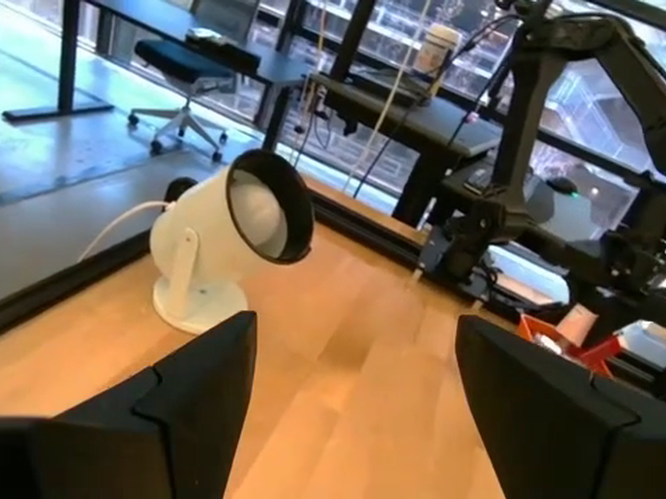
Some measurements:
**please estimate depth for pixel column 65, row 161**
Depth: 7.4 feet.

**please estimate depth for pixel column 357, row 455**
Depth: 1.3 feet.

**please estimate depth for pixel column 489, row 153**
Depth: 4.3 feet.

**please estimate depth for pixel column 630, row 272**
Depth: 1.7 feet.

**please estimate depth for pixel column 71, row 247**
Depth: 5.7 feet.

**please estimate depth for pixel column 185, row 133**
Depth: 10.2 feet.

